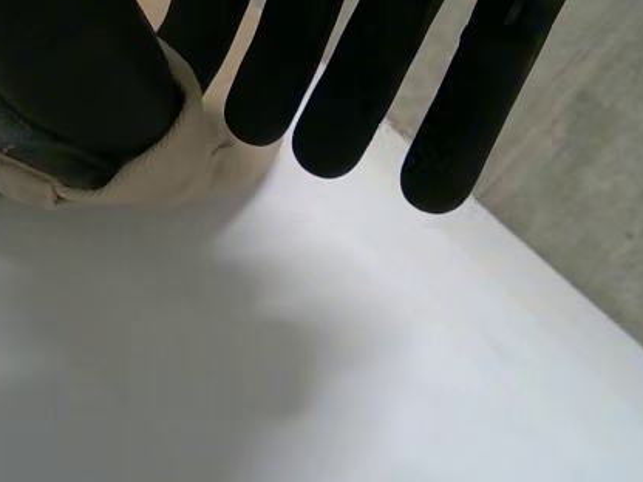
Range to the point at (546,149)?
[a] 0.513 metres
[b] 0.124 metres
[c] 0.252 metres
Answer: [a] 0.513 metres
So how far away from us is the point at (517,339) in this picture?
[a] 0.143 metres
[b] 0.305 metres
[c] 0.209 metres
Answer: [b] 0.305 metres
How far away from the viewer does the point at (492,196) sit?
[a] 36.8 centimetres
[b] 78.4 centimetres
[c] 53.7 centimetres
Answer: [c] 53.7 centimetres
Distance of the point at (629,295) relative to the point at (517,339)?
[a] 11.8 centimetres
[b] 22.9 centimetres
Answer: [b] 22.9 centimetres
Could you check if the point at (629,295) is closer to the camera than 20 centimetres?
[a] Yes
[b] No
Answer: [b] No
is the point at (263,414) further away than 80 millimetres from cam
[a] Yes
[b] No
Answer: [a] Yes
